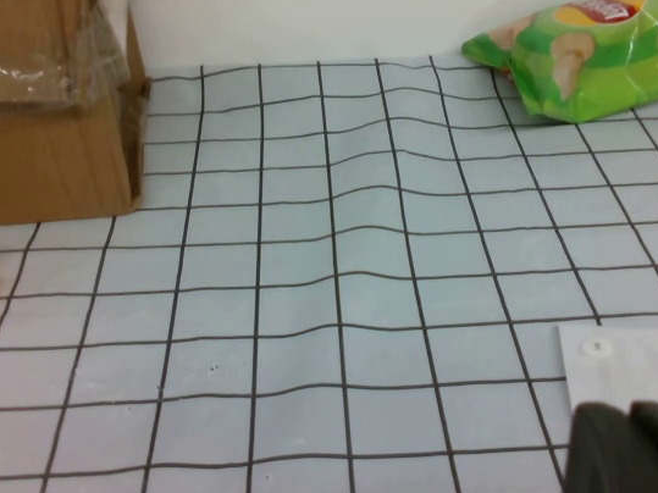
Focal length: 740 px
What depth does the camera see the white sheet at <647, 365> at? Tell me briefly.
About 42.2 cm from the camera.

Give an estimate of the distance between the green chip bag at <598, 48> and the spot at pixel <497, 311>. Tell me briefly.
Just about 24.3 cm.

Estimate depth: the spot at pixel <509, 328>. Tell me briefly.
Maybe 44.2 cm.

How far away from the viewer does the spot at pixel <358, 198> sit? Tell me briefly.
Approximately 53.3 cm.

